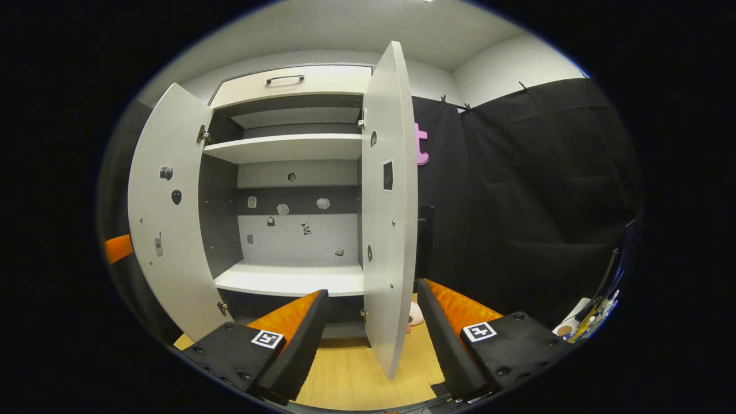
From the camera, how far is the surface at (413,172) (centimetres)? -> roughly 7.4 cm
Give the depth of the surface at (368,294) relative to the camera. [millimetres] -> roughly 157 mm
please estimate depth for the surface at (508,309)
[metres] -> roughly 0.277 m
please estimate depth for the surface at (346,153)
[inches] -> roughly 8.9 in
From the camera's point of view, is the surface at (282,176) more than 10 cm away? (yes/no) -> yes
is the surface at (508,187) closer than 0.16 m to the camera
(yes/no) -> no
